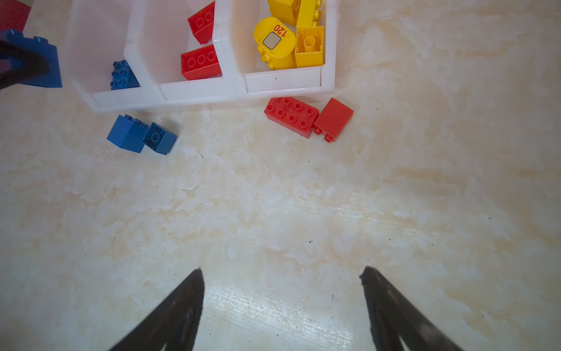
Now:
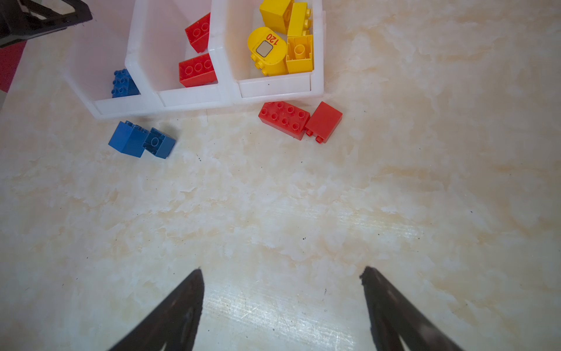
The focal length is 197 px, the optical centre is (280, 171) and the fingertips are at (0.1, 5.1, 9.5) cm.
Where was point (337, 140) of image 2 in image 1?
[348, 139]
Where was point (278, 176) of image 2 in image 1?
[284, 176]
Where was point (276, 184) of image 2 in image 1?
[282, 183]
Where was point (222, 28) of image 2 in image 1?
[227, 17]
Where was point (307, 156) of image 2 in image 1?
[315, 156]
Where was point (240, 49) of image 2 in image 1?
[245, 40]
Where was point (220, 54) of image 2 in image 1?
[225, 45]
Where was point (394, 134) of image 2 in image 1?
[408, 134]
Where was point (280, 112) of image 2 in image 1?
[287, 108]
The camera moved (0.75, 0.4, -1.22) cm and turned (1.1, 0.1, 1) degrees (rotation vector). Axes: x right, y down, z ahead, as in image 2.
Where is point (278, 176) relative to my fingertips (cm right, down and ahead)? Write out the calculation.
In image 1: (284, 176)
Lens distortion: small
With the camera's turn undone = (284, 176) rotated by (-1.1, -0.1, -1) degrees = (284, 180)
Shift in x = 284 - 278 = 6 px, too small to triangulate
Depth by eye ≈ 26.7 cm
Right of the camera = (x - centre x) · depth / focal length = (278 - 280) · 26.7 / 197 = -0.3 cm
Down from the camera = (y - centre y) · depth / focal length = (176 - 171) · 26.7 / 197 = 0.7 cm
From the fingertips = (right, down, depth) - fingertips = (-0.3, 0.7, 26.7) - (0.1, 5.1, 9.5) = (-0.4, -4.4, 17.2) cm
Is that point where the fingertips would close? no
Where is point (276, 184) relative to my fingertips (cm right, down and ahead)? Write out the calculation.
In image 1: (282, 183)
Lens distortion: small
With the camera's turn undone = (282, 183) rotated by (-1.1, -0.1, -1) degrees = (282, 187)
Shift in x = 282 - 276 = 6 px, too small to triangulate
Depth by eye ≈ 26.5 cm
Right of the camera ≈ -0.6 cm
Down from the camera ≈ 1.6 cm
From the fingertips = (right, down, depth) - fingertips = (-0.6, 1.6, 26.5) - (0.1, 5.1, 9.5) = (-0.7, -3.5, 17.0) cm
Is that point where the fingertips would close? no
